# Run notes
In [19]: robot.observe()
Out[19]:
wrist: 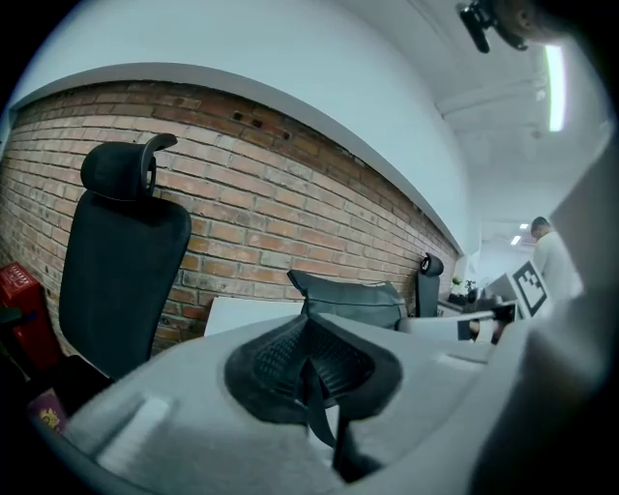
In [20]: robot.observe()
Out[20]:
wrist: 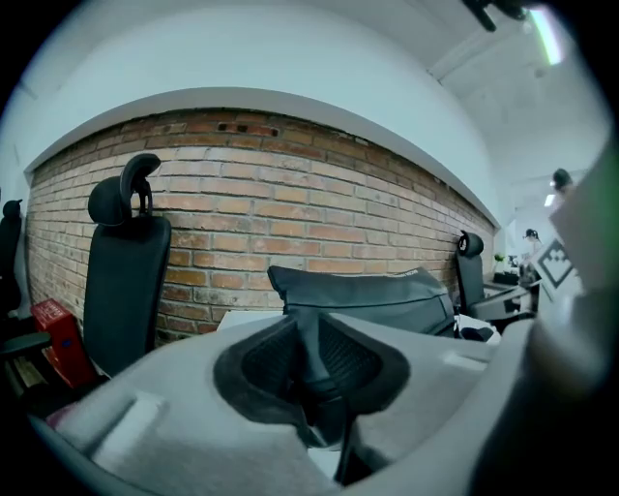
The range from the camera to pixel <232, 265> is 16.2 inches.
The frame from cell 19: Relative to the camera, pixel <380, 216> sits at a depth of 28.2 inches.
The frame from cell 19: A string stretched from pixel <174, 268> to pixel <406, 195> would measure 43.5 inches.
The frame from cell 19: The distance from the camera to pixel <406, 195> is 31.7 inches.
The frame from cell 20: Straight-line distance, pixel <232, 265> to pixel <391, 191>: 27.2 inches.
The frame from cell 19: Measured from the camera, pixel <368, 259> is 28.1 inches away.
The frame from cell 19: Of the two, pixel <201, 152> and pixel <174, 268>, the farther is pixel <201, 152>.
